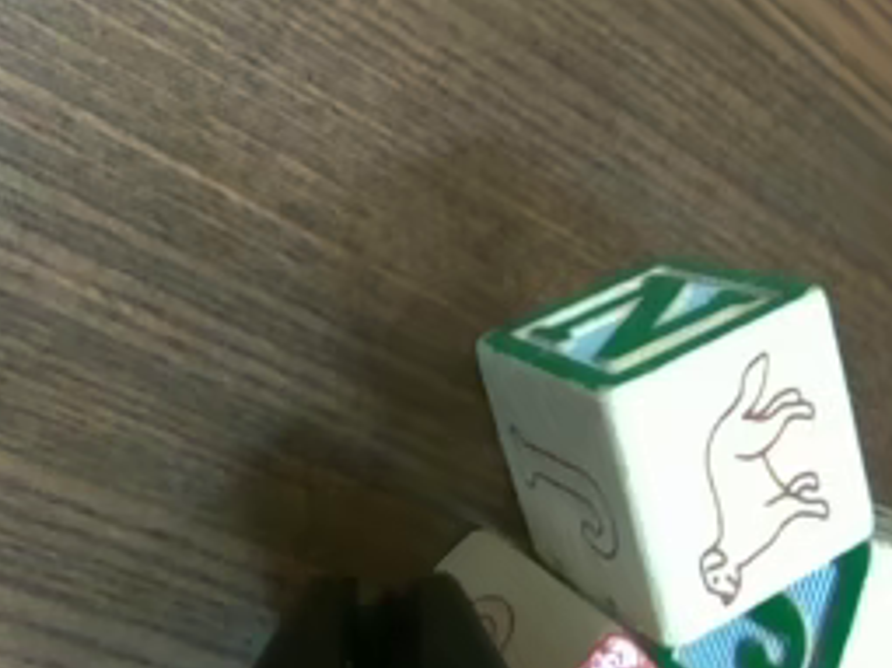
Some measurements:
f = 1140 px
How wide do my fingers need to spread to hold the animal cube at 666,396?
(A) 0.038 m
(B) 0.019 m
(A) 0.038 m
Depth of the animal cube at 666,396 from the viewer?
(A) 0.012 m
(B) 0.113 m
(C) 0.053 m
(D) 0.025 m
(B) 0.113 m
